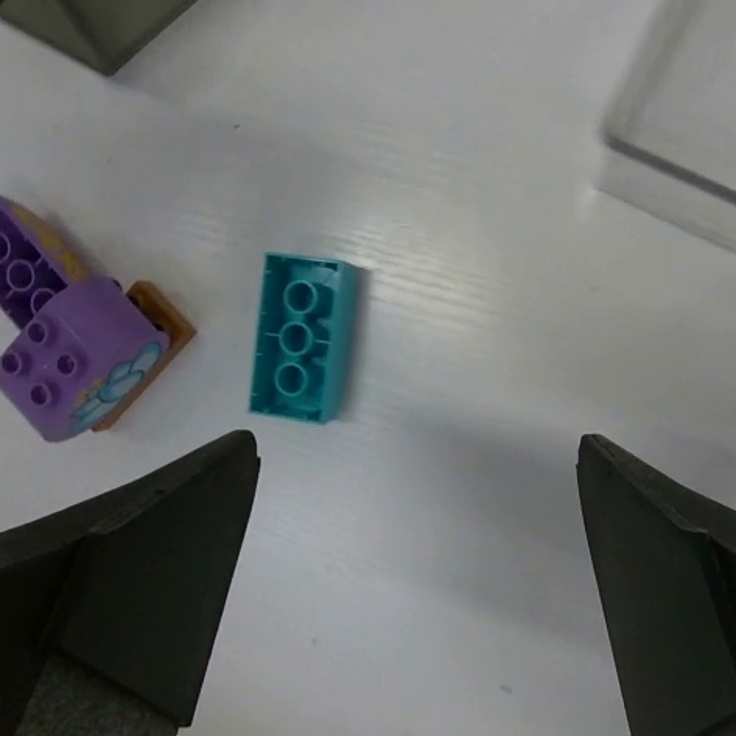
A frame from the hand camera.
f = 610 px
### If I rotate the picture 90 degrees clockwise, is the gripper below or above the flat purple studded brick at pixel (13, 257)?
below

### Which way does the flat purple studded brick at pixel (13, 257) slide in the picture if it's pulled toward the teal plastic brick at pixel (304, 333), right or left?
right

